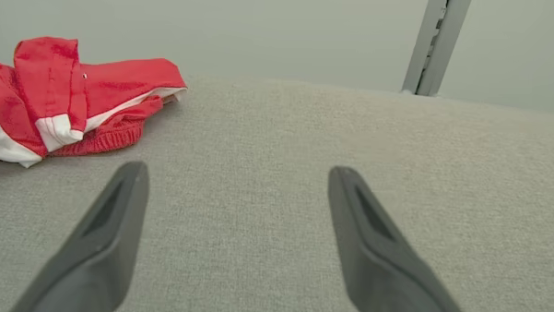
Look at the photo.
Query: Please compute the straight-line distance between pixel (76, 298) and pixel (305, 182). [cm]
Result: roughly 30.1 centimetres
Query: Depth estimate for pixel (394, 25), please. [cm]
Result: roughly 92.4 centimetres
Query: Tell me how far it is between pixel (283, 306) and pixel (168, 284). [cm]
Result: roughly 6.9 centimetres
Query: What's the camera's distance to pixel (283, 306)? [cm]
Result: roughly 26.7 centimetres
